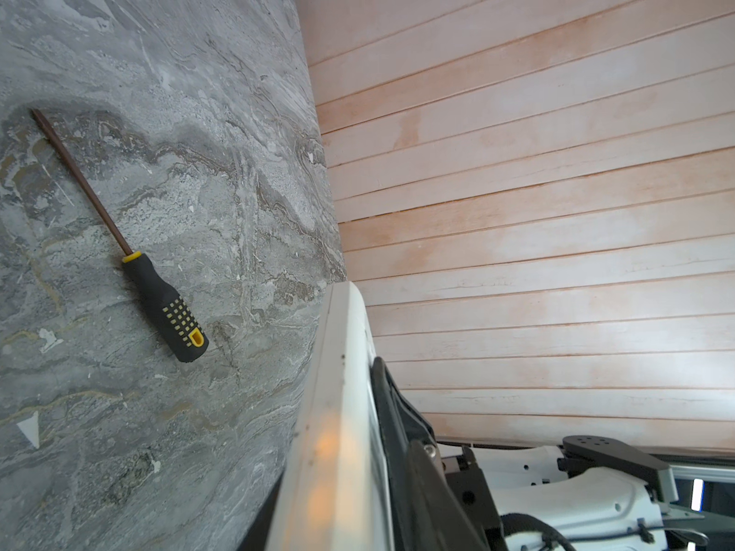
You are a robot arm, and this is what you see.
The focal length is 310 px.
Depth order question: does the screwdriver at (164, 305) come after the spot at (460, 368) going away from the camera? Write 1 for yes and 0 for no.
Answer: 0
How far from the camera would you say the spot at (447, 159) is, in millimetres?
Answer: 646 mm
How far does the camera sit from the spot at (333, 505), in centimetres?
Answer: 6.0 cm
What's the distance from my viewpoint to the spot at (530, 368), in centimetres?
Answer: 71.3 cm
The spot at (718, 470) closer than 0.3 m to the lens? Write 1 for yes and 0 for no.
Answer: 0
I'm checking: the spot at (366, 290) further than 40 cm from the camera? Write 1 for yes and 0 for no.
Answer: 1
